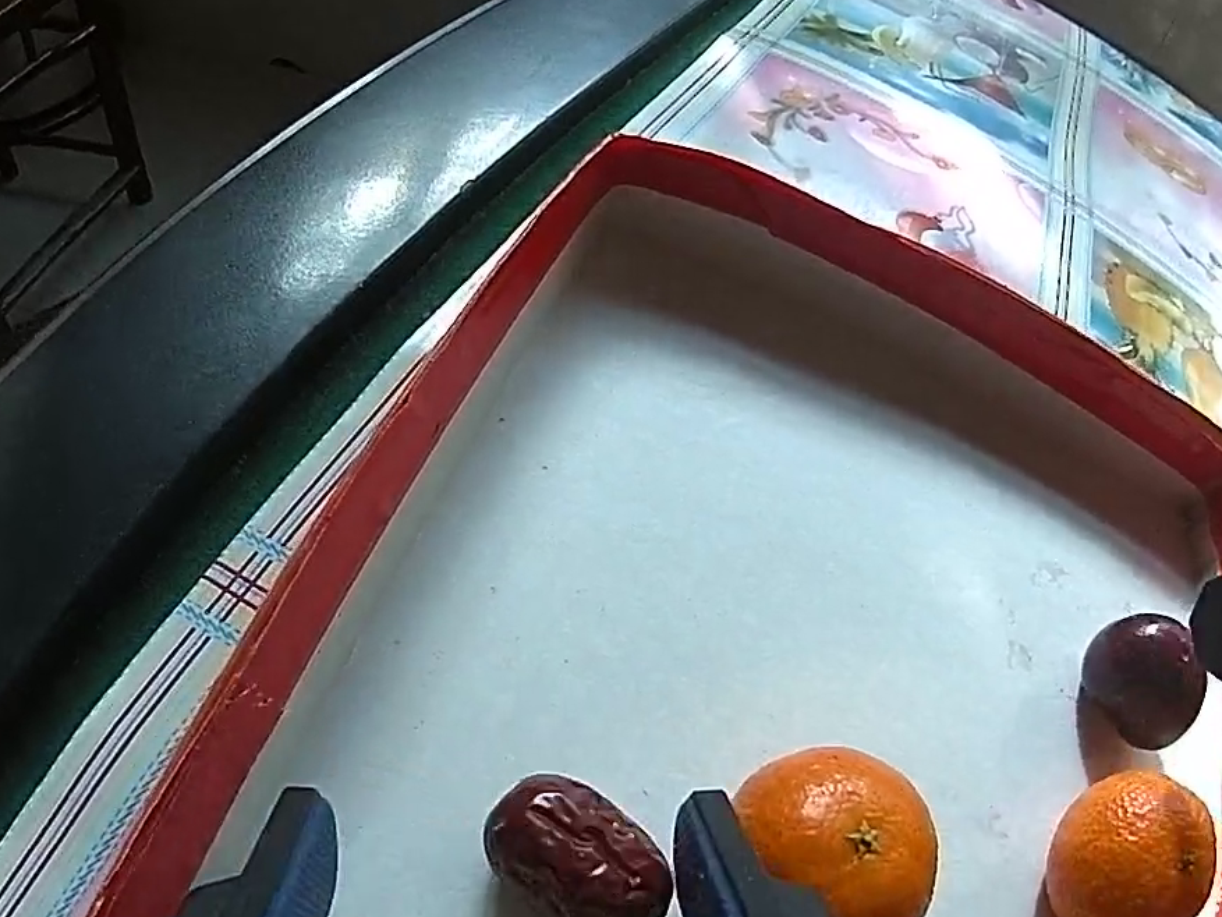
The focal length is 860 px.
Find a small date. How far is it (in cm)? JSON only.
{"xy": [556, 836], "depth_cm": 12.2}
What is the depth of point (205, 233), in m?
0.194
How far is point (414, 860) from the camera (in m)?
0.134
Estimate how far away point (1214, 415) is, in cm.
21.2
